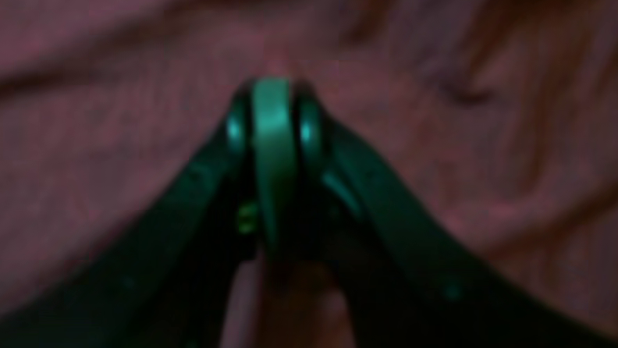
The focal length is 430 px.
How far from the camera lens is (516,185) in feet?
0.42

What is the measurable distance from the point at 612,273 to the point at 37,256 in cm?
16.2

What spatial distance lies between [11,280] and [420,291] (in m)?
0.10

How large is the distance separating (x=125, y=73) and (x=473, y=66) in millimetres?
100

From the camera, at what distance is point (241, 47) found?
12.2 cm

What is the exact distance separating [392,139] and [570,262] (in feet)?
0.21

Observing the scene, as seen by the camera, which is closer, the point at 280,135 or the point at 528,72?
the point at 280,135

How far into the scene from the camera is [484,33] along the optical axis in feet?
0.42

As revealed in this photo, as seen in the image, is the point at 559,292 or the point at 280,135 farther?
the point at 559,292

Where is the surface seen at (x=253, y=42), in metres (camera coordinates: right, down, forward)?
(-0.016, -0.039, 0.122)

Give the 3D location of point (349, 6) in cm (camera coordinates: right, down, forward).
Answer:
(1.2, -5.0, 12.3)

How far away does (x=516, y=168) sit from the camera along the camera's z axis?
128 mm

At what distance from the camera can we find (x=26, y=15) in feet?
0.36

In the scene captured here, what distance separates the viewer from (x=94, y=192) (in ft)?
0.37

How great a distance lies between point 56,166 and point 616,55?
0.556 ft

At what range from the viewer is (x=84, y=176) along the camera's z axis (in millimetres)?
113

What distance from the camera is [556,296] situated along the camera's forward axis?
0.425ft

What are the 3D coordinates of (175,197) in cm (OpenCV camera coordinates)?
(-2.4, 0.4, 7.5)

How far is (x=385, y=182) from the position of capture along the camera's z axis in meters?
0.08

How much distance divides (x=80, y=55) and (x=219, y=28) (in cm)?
3.9

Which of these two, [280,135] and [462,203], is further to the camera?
[462,203]
